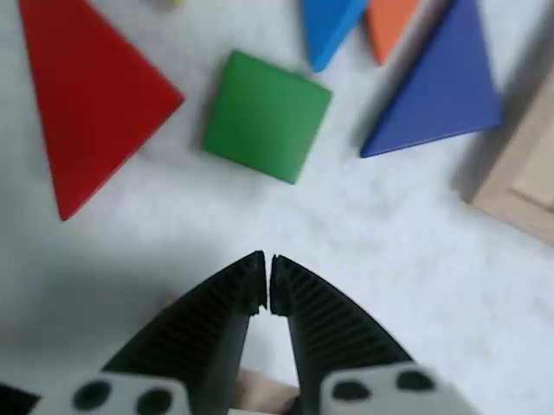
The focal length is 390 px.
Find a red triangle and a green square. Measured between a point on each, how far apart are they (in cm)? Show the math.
Red triangle: at (86, 96), depth ≈ 13.4 cm
Green square: at (267, 116), depth ≈ 13.5 cm
Offset across the image ≈ 6.2 cm
Depth offset = 13.5 - 13.4 = 0.1 cm
Distance = √(offset across the image² + depth offset²) = √(6.2² + 0.1²) = 6.2 cm
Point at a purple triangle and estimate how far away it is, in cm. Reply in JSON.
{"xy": [442, 91], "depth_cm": 13.2}
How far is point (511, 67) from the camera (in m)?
0.131
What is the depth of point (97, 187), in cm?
14.5
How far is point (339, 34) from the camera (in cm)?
12.4
